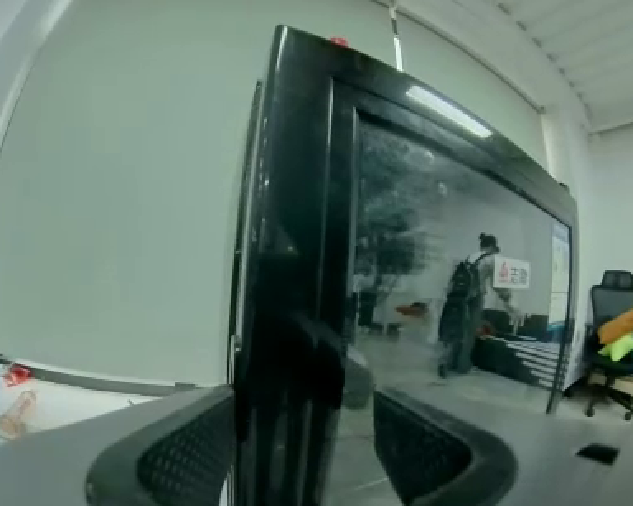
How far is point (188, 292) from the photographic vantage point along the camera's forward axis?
782mm

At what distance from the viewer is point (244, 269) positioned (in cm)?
8.6

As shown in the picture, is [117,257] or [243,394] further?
[117,257]

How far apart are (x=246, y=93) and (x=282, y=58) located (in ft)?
3.233

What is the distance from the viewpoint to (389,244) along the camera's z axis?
0.114m

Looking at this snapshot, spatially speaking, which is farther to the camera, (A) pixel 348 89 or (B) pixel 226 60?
(B) pixel 226 60

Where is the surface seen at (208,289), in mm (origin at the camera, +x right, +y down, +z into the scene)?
(-371, 124, 805)

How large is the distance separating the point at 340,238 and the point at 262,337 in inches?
1.87

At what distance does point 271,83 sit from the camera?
0.294 ft

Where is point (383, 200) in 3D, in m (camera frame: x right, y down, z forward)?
(0.031, -0.024, 0.113)

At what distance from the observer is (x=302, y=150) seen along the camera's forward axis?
0.092 meters

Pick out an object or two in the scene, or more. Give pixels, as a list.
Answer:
- office chair (618, 287)

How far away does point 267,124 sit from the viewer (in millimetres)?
88

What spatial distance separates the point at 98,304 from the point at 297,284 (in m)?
0.955

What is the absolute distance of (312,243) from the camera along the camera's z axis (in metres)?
0.093

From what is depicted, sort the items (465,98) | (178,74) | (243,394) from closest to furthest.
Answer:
1. (243,394)
2. (178,74)
3. (465,98)

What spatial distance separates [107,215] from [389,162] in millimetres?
947

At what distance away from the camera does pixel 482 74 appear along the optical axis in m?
1.415
